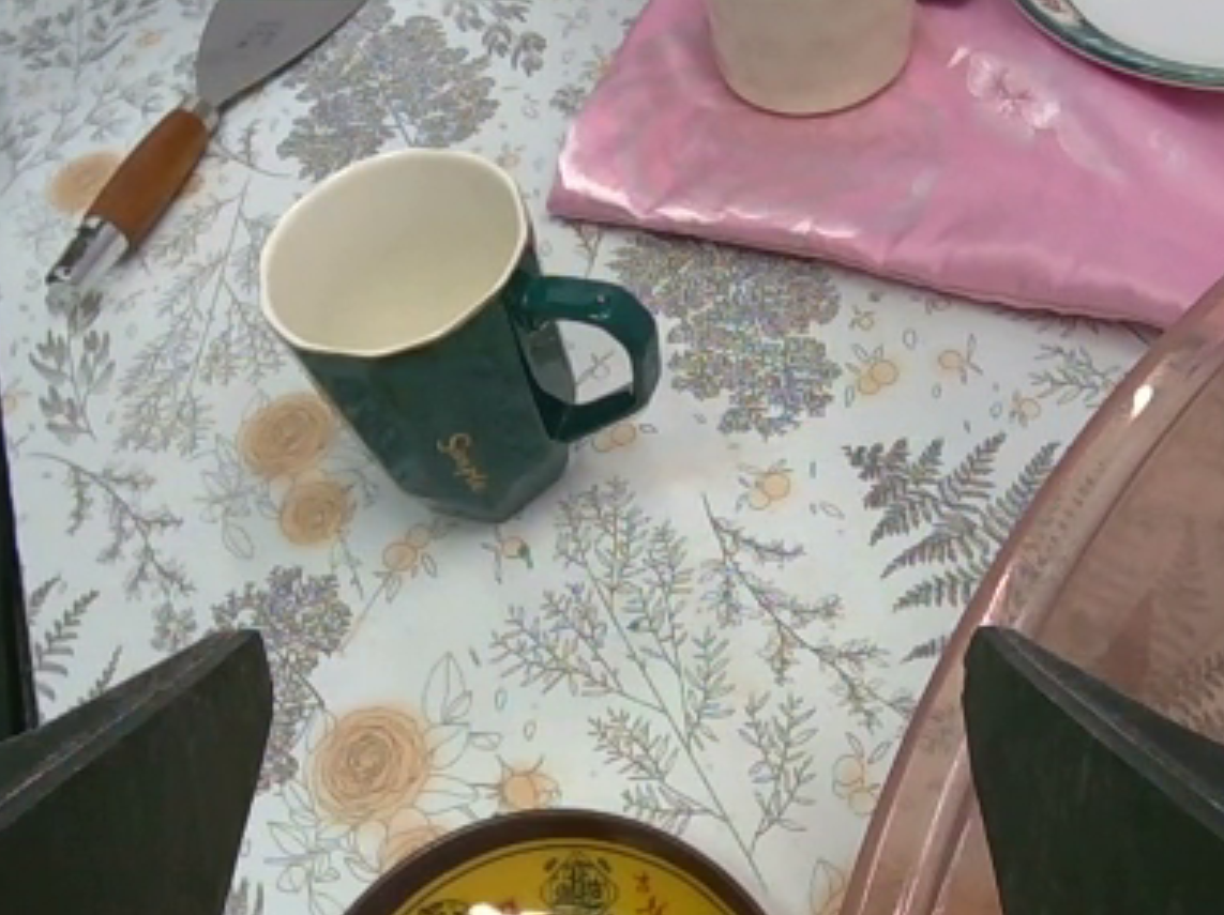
Which side of the image, left or right, is farther from the dark mug?
right
With x increasing rightward, is the step dx from the image centre to the dark mug positive?
no
